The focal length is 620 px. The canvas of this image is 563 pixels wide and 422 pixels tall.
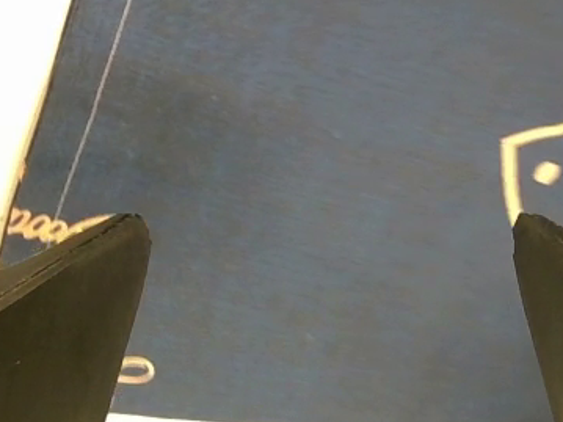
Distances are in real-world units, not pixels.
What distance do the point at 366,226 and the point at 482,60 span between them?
9.3cm

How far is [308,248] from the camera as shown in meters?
0.29

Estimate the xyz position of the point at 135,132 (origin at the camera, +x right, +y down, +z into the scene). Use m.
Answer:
(-0.057, -0.031, 0.247)

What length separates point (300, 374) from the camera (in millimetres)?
318

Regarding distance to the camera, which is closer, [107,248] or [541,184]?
[107,248]

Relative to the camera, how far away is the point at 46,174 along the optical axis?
0.25 meters

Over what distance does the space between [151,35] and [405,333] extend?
19.4cm

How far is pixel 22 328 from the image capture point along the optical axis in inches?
4.00

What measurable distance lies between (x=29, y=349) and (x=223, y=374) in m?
0.21

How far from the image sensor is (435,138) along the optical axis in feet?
0.91

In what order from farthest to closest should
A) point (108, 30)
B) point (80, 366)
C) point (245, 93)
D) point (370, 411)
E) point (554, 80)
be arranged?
point (370, 411)
point (554, 80)
point (245, 93)
point (108, 30)
point (80, 366)

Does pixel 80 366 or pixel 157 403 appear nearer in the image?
pixel 80 366

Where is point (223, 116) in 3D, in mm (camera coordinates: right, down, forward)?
(-23, -38, 251)

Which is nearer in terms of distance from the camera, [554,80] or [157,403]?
[554,80]

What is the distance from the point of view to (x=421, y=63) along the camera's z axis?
0.26 metres

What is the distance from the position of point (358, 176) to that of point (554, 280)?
16.3 cm

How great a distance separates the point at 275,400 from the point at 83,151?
159mm

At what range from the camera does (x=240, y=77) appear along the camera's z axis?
24.5 cm

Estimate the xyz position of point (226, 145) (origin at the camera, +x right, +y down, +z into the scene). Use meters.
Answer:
(-0.022, -0.028, 0.257)

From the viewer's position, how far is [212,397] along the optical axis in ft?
1.02

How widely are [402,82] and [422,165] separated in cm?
4.2

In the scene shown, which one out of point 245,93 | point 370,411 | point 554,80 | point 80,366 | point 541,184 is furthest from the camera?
point 370,411

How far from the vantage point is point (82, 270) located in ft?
0.40
